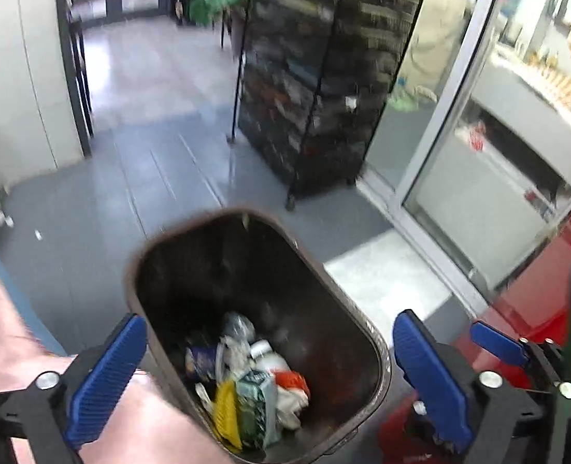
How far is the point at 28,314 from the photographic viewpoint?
1.090 ft

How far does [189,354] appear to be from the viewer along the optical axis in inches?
19.33

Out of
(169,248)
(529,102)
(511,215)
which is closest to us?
(169,248)

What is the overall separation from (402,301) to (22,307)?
101.3cm

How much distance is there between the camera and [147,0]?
2.979 m

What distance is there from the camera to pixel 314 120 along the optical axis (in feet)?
3.012

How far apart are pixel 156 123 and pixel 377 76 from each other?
1055 millimetres

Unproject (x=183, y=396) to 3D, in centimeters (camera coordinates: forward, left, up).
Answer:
(25.3, 9.2, -15.2)

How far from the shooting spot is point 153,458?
11.2 centimetres

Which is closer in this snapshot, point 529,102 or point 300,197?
point 529,102

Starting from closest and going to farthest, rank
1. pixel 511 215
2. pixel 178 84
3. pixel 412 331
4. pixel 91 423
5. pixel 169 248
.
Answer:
pixel 91 423, pixel 412 331, pixel 169 248, pixel 511 215, pixel 178 84

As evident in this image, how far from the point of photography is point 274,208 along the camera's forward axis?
1.154 metres

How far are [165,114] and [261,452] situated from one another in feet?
5.945

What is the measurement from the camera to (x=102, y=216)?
99.5 centimetres

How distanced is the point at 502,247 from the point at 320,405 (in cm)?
83.8

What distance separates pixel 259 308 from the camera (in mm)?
560

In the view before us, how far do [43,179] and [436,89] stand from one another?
2701 millimetres

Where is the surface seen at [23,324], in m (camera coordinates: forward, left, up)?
(0.157, 0.179, -0.066)

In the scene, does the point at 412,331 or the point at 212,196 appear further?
the point at 212,196

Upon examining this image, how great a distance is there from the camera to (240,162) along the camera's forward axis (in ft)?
4.237

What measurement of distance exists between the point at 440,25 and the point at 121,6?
3.635m

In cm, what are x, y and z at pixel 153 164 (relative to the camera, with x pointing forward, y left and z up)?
(120.8, 54.2, 27.7)

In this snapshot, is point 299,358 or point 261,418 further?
point 299,358
